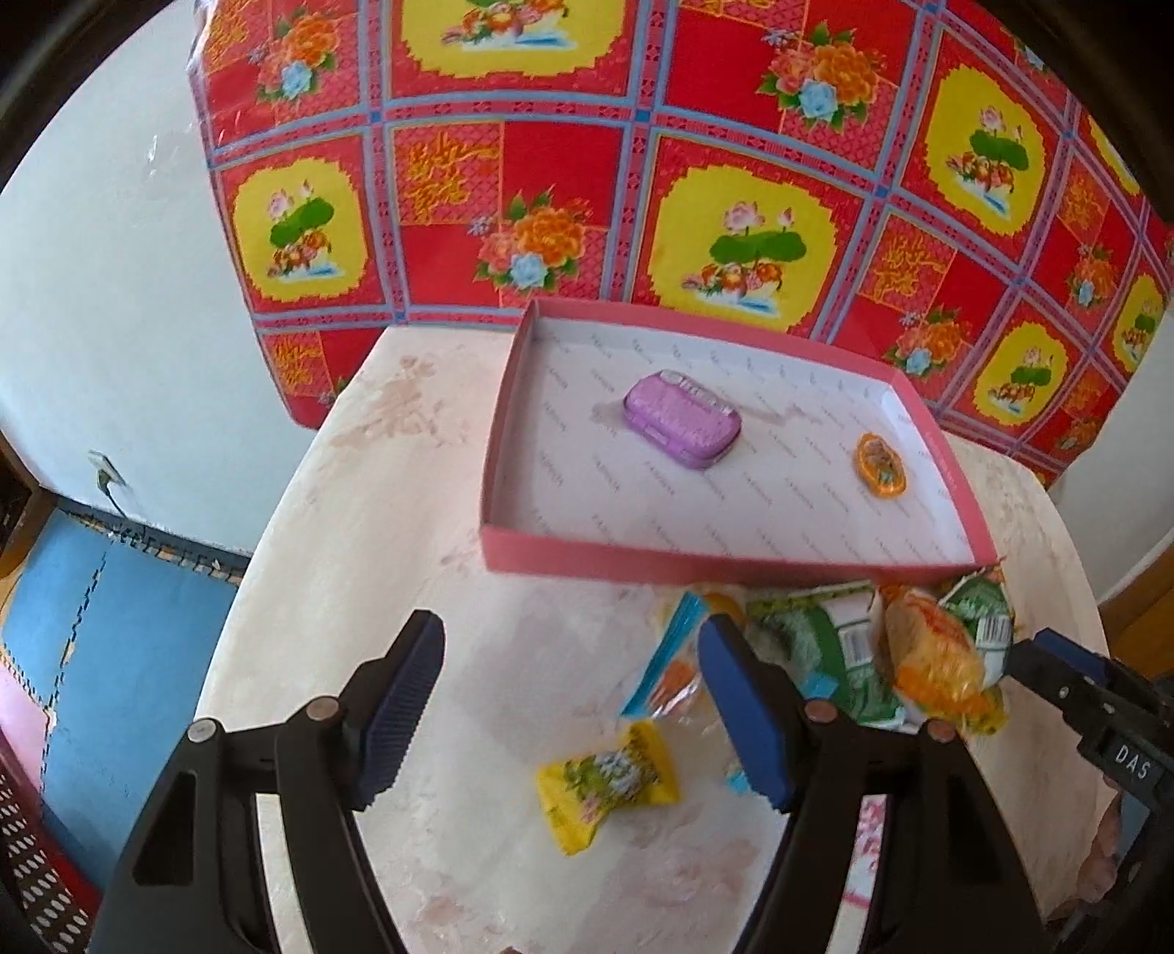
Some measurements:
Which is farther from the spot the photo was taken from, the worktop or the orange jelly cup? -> the orange jelly cup
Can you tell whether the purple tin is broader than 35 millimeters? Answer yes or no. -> yes
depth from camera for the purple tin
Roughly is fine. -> ~212 millimeters
